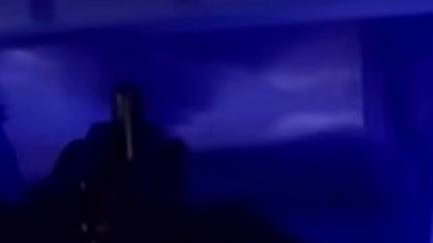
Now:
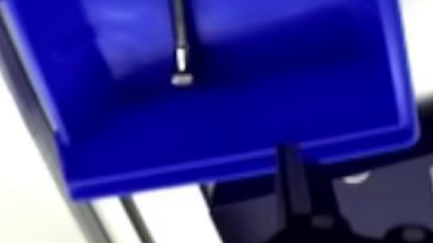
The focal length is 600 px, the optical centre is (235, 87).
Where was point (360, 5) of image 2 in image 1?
[381, 139]
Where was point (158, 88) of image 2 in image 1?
hidden
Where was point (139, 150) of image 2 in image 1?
out of view
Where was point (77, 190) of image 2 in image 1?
out of view
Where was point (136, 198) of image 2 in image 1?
out of view
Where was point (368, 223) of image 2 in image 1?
out of view
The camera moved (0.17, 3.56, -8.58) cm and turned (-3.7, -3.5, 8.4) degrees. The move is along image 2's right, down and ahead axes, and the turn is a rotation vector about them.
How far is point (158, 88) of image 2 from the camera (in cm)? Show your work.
In image 1: hidden, so can't triangulate
Depth ≈ 30.4 cm
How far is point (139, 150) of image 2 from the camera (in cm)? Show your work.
In image 1: out of view, so can't triangulate
Depth ≈ 26.5 cm
